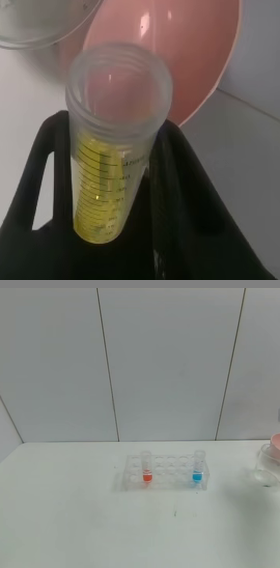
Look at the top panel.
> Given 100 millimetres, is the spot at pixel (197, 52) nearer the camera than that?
No.
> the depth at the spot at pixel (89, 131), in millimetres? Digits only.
107
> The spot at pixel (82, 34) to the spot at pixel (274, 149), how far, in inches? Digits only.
13.3
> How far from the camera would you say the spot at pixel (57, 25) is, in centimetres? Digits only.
25.4
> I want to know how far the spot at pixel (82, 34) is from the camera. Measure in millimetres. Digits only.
201
